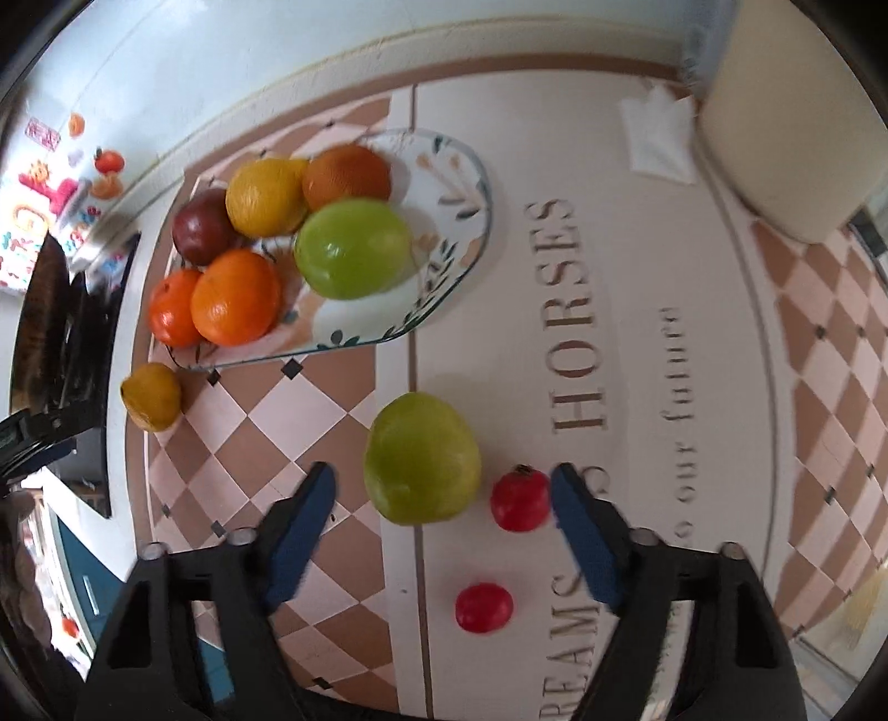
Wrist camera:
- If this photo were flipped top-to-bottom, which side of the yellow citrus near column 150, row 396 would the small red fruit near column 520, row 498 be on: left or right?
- Right
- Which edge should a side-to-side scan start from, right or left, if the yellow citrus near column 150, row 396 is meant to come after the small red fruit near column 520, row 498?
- Right
